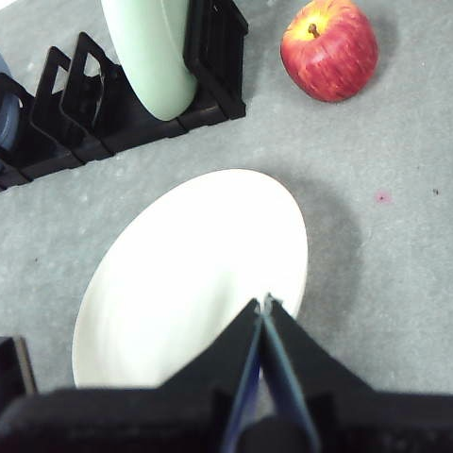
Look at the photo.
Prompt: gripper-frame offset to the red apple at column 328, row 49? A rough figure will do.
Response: 45mm right, 79mm up, 222mm forward

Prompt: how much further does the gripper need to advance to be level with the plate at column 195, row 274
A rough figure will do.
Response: 211mm

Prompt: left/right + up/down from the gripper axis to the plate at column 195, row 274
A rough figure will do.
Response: 62mm left, 99mm down

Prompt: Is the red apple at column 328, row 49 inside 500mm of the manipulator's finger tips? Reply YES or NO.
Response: YES

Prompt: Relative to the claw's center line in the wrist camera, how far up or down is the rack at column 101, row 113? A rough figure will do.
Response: 16mm up

